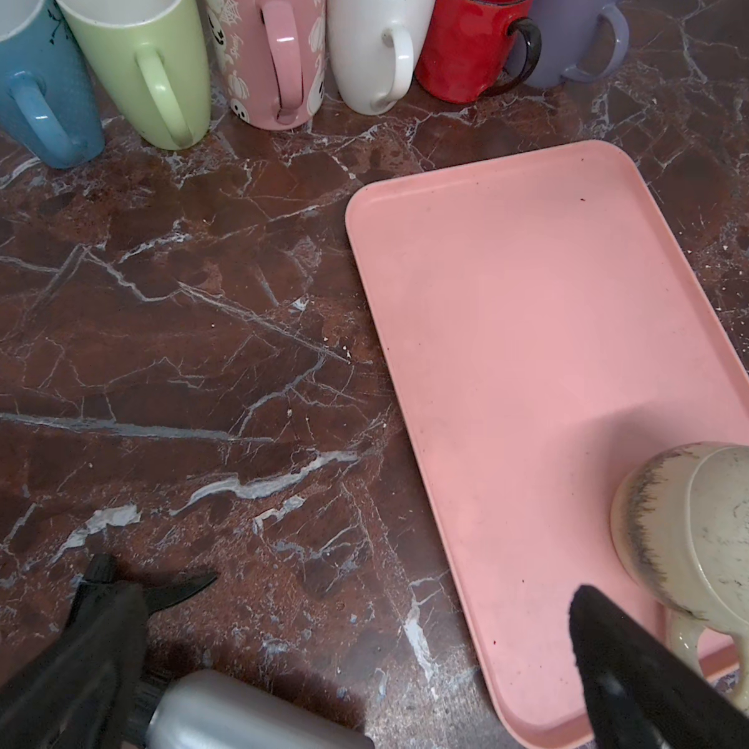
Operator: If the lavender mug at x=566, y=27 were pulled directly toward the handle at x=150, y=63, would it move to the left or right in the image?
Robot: Left
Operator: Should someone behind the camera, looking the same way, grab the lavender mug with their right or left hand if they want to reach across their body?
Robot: Left
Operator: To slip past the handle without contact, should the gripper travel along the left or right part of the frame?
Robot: Right
